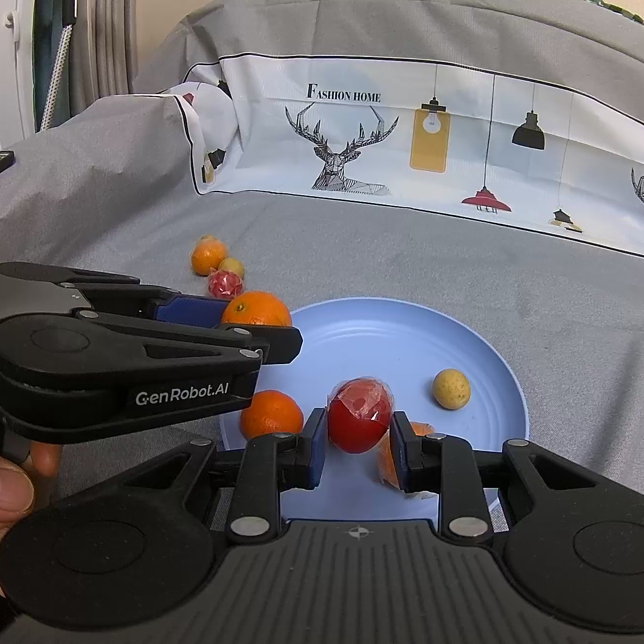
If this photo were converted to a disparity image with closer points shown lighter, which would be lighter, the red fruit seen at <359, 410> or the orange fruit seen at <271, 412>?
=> the red fruit
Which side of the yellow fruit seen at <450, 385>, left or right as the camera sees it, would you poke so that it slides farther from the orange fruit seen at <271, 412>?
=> left
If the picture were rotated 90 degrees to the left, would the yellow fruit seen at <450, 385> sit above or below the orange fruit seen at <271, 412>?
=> above
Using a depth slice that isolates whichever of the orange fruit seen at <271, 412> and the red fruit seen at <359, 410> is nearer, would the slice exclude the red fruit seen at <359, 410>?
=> no
